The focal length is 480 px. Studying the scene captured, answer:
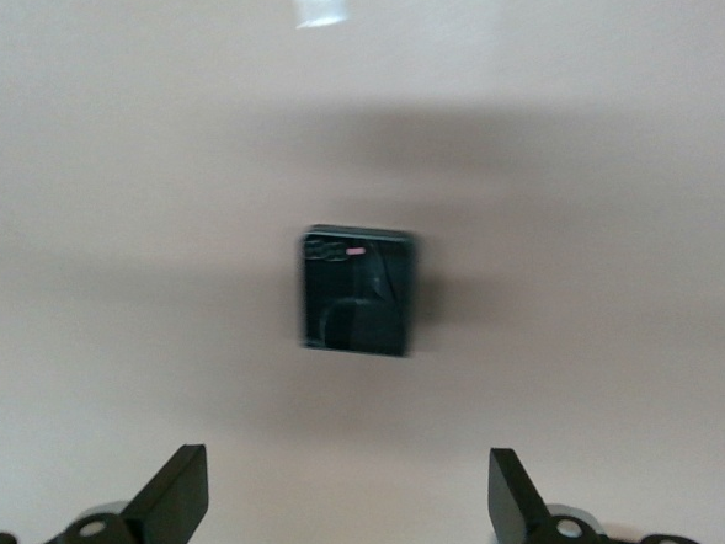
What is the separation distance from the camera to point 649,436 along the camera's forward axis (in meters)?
0.326

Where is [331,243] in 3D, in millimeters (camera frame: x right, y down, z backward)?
(-18, -17, -288)

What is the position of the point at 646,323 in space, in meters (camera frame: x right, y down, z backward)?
(0.179, 0.032, -0.292)

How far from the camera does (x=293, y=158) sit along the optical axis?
0.285 metres

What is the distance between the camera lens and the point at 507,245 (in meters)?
0.286

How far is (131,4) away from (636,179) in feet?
0.964

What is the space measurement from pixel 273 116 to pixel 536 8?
0.491ft

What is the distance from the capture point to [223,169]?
0.294m

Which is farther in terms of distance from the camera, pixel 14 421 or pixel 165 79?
pixel 14 421

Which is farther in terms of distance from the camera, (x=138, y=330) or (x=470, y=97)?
(x=138, y=330)

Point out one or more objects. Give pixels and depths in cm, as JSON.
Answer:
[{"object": "small square black phone", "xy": [357, 291], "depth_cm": 29.8}]

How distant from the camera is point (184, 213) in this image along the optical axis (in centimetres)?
31.0

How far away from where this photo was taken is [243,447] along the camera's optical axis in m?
0.386

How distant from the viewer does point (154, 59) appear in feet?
0.898

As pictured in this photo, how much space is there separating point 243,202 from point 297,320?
88 millimetres

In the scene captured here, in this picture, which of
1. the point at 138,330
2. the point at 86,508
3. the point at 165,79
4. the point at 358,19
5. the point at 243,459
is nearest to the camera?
the point at 358,19

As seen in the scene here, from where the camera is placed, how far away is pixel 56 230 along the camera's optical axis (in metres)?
0.330

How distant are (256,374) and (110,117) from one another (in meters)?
0.195
